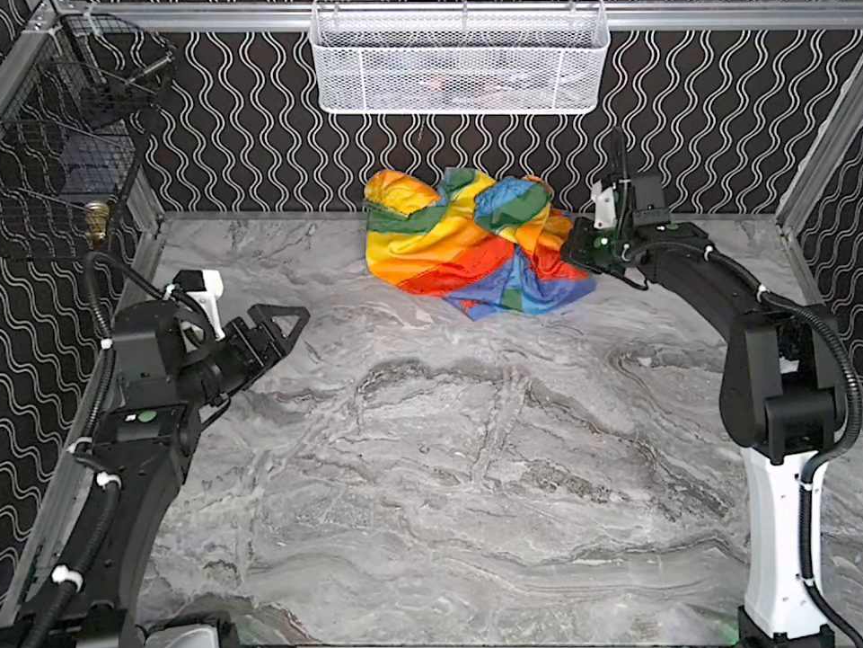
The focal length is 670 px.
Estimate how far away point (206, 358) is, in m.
0.71
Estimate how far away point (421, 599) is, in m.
0.82
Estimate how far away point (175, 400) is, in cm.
64.2
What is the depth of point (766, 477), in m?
0.62
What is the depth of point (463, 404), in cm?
98.9
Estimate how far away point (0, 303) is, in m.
0.85
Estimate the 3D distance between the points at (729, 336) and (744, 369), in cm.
3.3
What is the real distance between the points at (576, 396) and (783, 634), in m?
0.41
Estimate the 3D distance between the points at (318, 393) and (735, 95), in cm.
80.3
